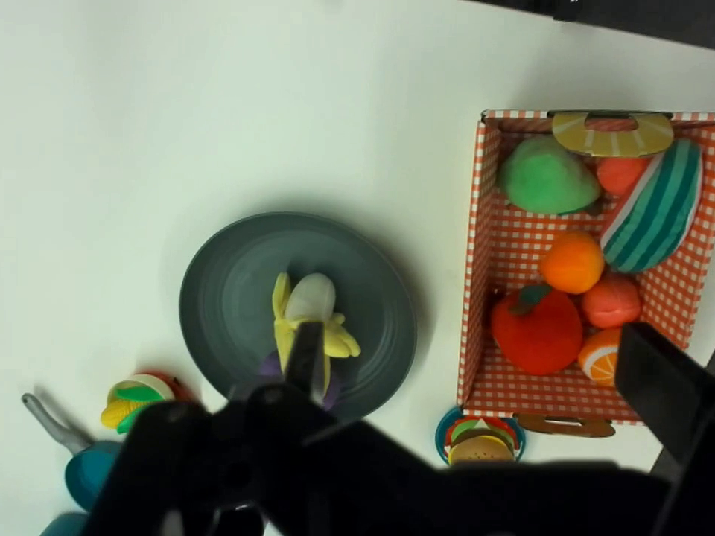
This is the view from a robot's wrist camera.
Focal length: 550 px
> Camera-to-red plushie at [538, 331] range? No need to be exact. Spell it out.
forty-nine centimetres
> Camera distance of the box? No need to be exact. Spell it out.
forty-five centimetres
> How far into the scene is the gray plate, counting from the camera? No need to be exact. Spell it out.
fifty-nine centimetres
> How wide should I open the fingers to get around the watermelon plushie at [656, 212]? No need to be exact. Spell it out.
five centimetres
> Give me a length estimate for the watermelon plushie at [656, 212]. No need to be exact. Spell it out.
eleven centimetres
> Is the banana plushie at [313, 297] or the watermelon plushie at [656, 212] the nearer one?
the watermelon plushie
